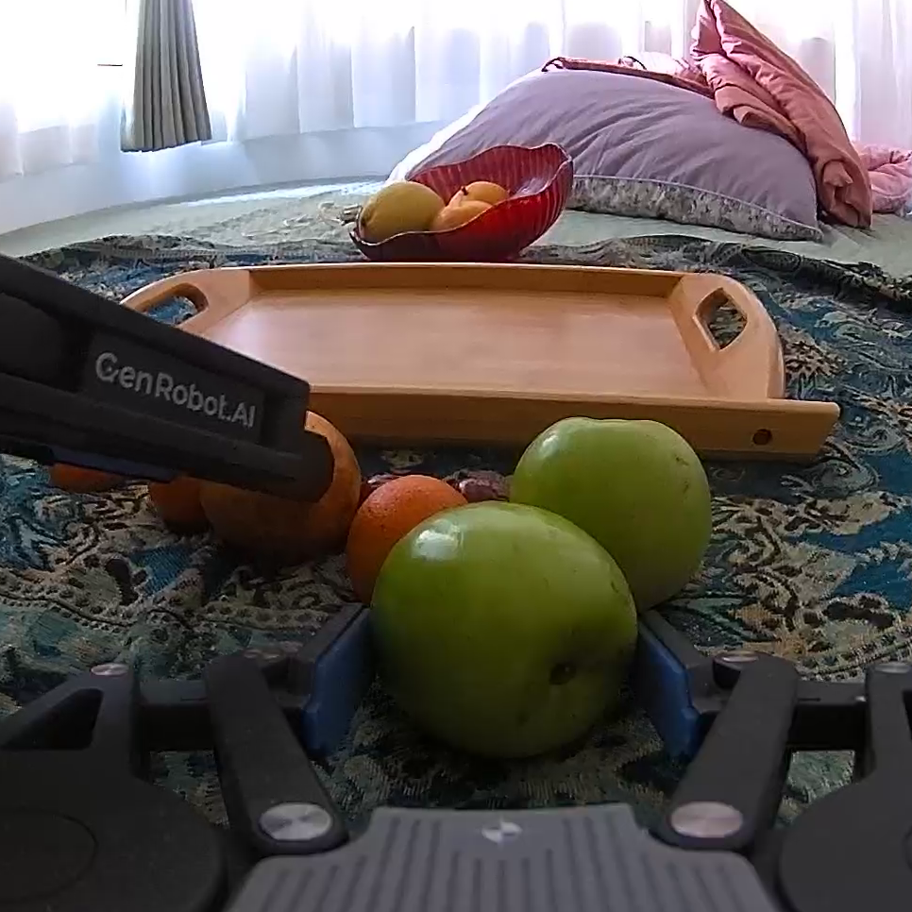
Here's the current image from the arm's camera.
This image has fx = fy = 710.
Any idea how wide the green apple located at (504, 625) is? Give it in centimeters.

4.7 cm

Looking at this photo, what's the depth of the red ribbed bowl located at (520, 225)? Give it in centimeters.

58.0 cm

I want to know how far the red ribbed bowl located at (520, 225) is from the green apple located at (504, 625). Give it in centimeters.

51.9 cm

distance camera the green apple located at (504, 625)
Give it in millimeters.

111 mm

